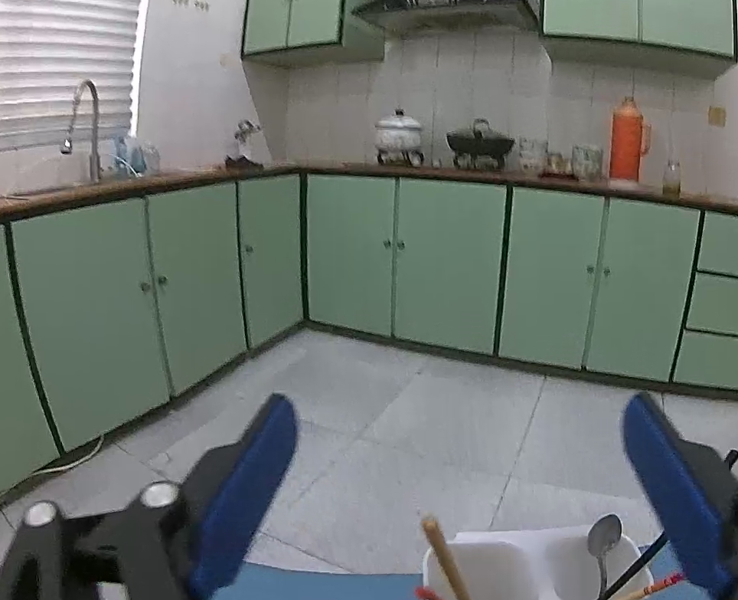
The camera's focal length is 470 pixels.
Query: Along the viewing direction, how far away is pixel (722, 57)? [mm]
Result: From where the picture was taken, pixel (722, 57) is about 1197 millimetres away.
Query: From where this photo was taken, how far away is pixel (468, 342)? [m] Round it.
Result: From where the picture was taken, pixel (468, 342) is about 1.92 metres away.
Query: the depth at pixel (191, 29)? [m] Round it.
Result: The range from the camera to pixel (191, 29) is 1.87 metres.
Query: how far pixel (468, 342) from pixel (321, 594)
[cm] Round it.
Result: The actual distance between pixel (468, 342) and pixel (321, 594) is close to 162 centimetres.
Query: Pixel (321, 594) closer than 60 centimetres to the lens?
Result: yes
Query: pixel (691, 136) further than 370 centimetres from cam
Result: no
